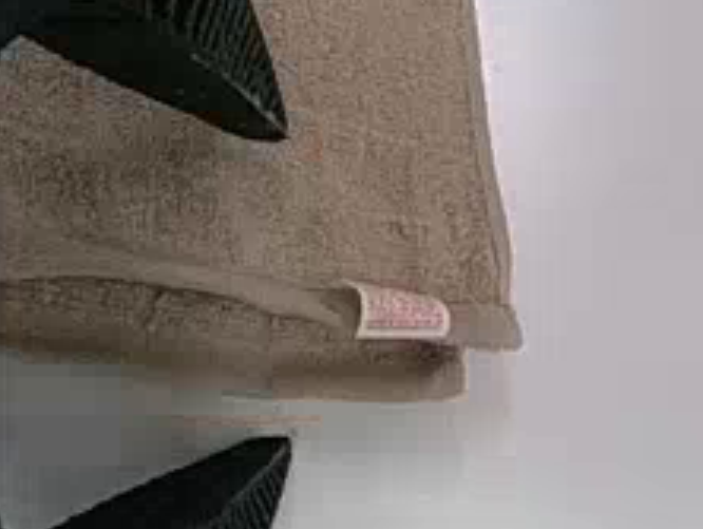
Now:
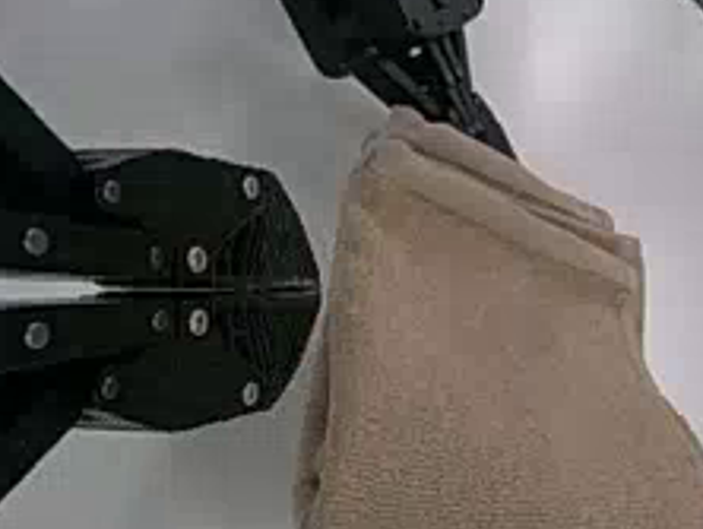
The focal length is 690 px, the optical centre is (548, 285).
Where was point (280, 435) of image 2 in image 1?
out of view
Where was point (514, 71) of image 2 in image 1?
out of view
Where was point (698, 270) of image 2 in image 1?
out of view
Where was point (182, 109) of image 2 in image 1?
out of view
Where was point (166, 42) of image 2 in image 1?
out of view
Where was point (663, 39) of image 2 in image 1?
out of view
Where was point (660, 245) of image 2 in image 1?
out of view
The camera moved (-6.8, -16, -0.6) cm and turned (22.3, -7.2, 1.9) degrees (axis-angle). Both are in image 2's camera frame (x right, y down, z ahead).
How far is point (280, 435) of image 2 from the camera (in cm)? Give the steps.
Same point in image 1: out of view, so can't triangulate
Depth ≈ 26.7 cm
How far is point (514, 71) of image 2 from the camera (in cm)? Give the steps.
Same point in image 1: out of view, so can't triangulate
Depth ≈ 51.8 cm
